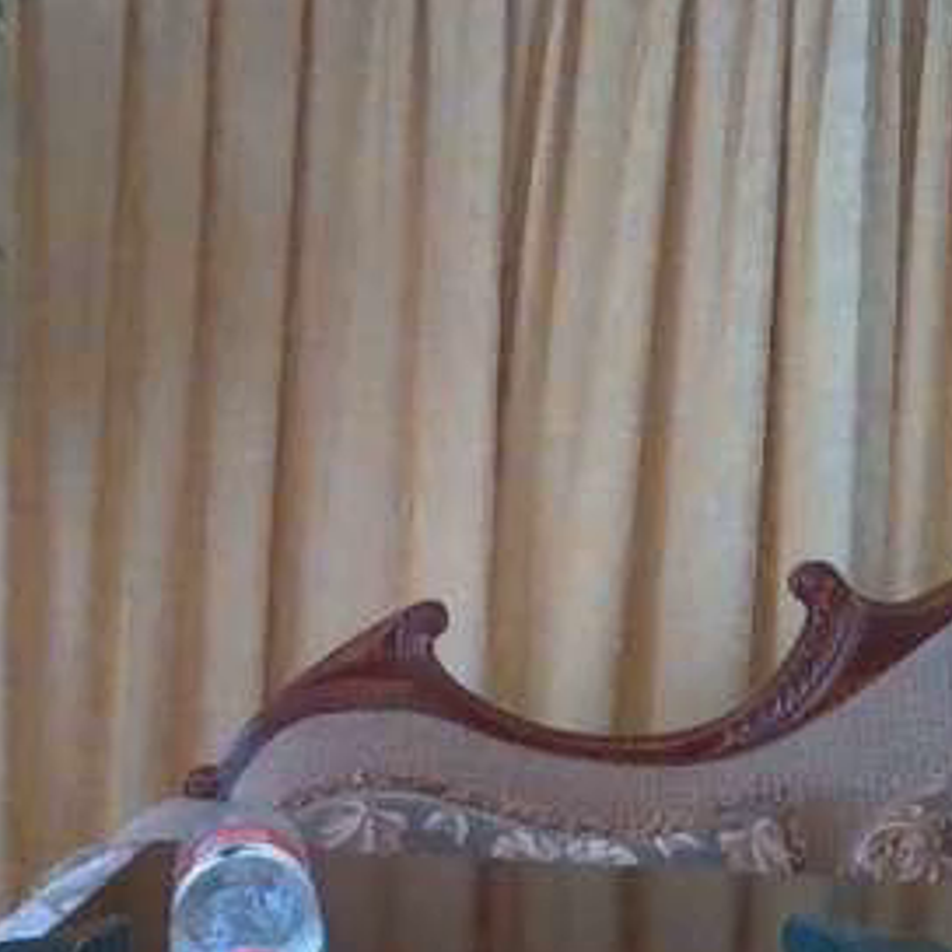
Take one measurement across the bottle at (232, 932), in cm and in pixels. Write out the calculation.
True size: about 6.2 cm
Edges: (169, 932), (323, 932)
Apparent size = 323 - 169 = 154 px
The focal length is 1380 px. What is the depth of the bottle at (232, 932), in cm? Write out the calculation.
Distance from the camera = focal length * true size / apparent size = 1380 * 6.2 / 154 = 55.6 cm
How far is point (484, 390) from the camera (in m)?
2.459
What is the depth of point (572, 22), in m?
2.442
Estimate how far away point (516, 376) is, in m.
2.488
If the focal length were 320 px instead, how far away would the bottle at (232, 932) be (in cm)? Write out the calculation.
Distance from the camera = focal length * true size / apparent size = 320 * 6.2 / 154 = 12.9 cm
